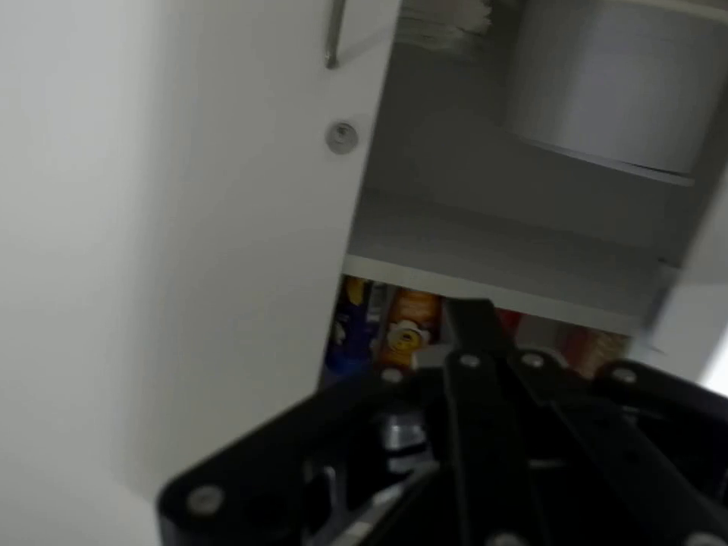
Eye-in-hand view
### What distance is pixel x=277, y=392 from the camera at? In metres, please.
It's 0.519 m away.

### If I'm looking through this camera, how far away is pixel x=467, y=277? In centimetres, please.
About 49.6 cm from the camera.

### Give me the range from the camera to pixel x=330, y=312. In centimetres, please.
Roughly 48.5 cm.

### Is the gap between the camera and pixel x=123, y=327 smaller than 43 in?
yes

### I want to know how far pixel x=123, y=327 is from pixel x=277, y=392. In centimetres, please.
About 15.2 cm.

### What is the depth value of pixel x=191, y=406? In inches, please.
21.0 in from the camera.

